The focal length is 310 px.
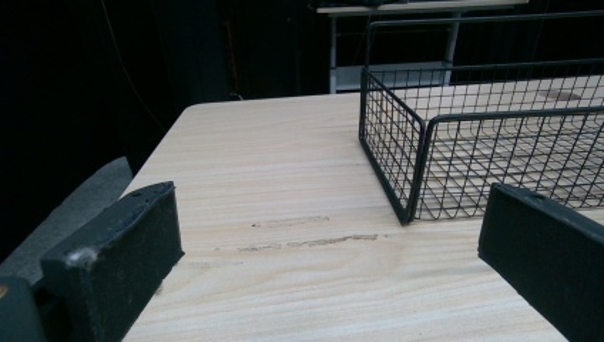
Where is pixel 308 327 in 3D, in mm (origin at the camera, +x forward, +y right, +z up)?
(156, 3, -79)

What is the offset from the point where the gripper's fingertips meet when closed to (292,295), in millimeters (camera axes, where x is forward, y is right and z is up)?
(59, -15, -62)

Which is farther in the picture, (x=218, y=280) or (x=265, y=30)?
(x=265, y=30)

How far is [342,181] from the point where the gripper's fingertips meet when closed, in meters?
0.161

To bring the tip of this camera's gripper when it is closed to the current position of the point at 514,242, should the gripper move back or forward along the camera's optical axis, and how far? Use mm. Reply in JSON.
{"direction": "back", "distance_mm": 41}

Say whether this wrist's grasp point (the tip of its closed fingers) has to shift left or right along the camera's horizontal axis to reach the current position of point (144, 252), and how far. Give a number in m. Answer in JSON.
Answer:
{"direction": "left", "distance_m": 0.043}

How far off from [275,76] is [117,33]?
76.0 cm

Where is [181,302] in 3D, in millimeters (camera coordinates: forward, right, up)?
(172, -67, -73)

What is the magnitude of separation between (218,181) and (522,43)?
1797 millimetres

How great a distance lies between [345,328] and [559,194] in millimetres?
207

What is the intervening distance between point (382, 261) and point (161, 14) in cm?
131.0

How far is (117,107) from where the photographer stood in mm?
1278

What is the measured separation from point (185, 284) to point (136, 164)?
1.418 m

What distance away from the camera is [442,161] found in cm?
29.1

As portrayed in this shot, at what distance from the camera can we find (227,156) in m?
0.328

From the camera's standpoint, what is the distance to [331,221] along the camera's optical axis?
0.742ft

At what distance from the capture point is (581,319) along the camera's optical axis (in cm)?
5.9

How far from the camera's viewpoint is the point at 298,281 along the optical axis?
181 millimetres

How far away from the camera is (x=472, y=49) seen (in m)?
1.534

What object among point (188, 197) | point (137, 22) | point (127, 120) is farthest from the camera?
point (127, 120)

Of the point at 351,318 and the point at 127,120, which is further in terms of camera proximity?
the point at 127,120

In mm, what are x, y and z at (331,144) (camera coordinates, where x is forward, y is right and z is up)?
(338, 32, 29)

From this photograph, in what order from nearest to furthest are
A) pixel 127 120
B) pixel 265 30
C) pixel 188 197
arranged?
pixel 188 197 < pixel 127 120 < pixel 265 30

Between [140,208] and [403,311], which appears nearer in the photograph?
[140,208]

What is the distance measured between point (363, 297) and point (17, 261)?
128.5 centimetres

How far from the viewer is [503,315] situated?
155 millimetres

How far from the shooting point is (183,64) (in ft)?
4.147
